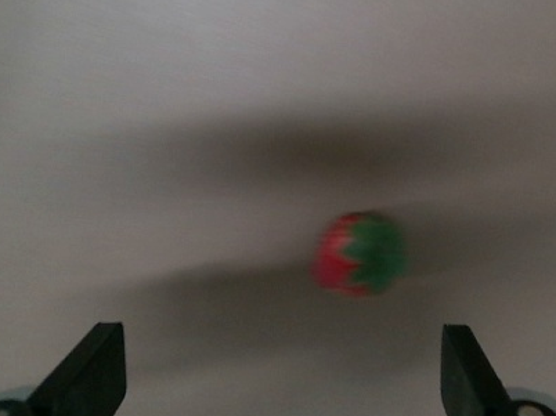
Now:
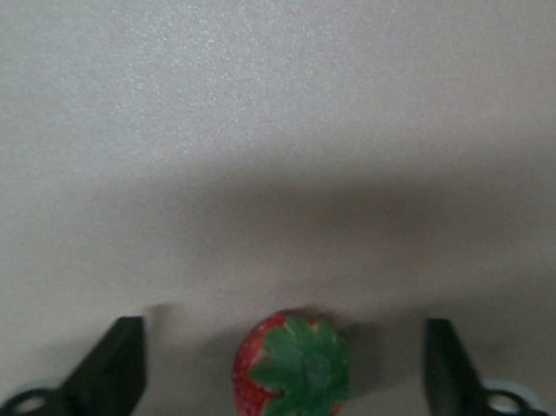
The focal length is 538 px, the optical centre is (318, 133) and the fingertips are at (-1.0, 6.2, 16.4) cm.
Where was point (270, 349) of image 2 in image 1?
[352, 236]
